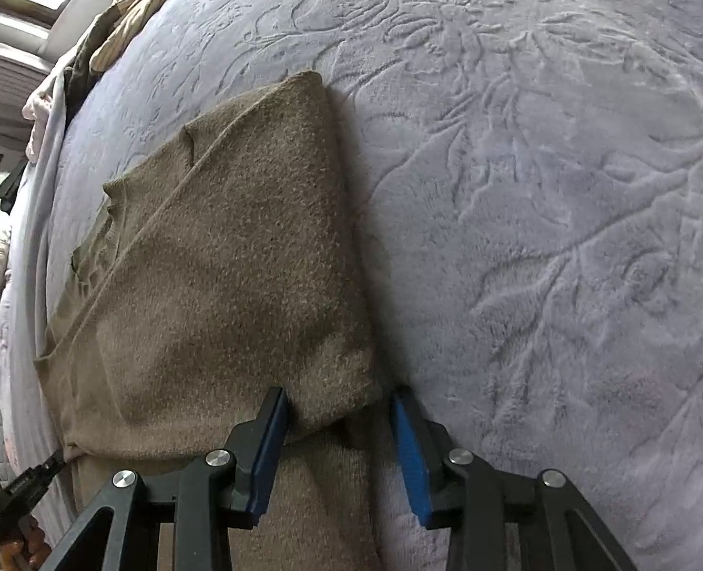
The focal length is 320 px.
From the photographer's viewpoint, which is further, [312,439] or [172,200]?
[172,200]

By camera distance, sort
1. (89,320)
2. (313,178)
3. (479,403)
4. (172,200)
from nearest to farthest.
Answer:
(479,403)
(313,178)
(172,200)
(89,320)

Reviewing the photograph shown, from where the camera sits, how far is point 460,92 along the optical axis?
116 millimetres

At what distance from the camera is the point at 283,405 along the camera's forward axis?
0.354 ft

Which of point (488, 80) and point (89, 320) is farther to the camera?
point (89, 320)

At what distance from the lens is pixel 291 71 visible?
0.506 feet

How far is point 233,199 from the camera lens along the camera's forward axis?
0.142 m

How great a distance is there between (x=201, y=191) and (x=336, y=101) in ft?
0.270

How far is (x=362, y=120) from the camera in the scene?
133 mm

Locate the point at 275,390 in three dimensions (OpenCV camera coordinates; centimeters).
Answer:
(-2.8, 3.9, 11.3)

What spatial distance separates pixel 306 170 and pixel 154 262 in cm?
10.6

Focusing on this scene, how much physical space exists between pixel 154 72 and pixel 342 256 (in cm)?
33.9

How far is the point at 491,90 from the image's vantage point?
0.358ft

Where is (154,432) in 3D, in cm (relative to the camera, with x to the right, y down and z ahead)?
(-11.5, 8.3, 14.9)

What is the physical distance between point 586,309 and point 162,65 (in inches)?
15.87

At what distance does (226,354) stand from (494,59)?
7.00 inches

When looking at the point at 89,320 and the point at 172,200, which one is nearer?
the point at 172,200

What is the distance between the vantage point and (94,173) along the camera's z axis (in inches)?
11.02

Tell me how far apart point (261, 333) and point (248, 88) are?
152 mm

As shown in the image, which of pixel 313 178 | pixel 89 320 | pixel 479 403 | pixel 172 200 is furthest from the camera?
pixel 89 320

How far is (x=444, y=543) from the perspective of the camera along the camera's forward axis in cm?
9.1

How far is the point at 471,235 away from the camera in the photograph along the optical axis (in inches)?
4.26

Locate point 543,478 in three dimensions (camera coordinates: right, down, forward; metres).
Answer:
(0.050, 0.047, 0.060)
